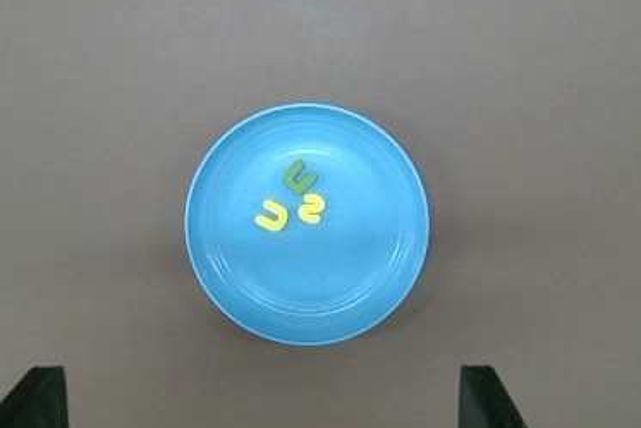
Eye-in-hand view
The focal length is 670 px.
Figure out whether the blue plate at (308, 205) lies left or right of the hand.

Right, that's it.

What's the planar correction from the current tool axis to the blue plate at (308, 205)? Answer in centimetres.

Shift 1.0 centimetres to the right and 3.6 centimetres down.

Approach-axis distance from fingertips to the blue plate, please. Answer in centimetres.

38.8 centimetres in the pointing direction.

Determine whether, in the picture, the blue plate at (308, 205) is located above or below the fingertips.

In the picture, the blue plate at (308, 205) is above the fingertips.

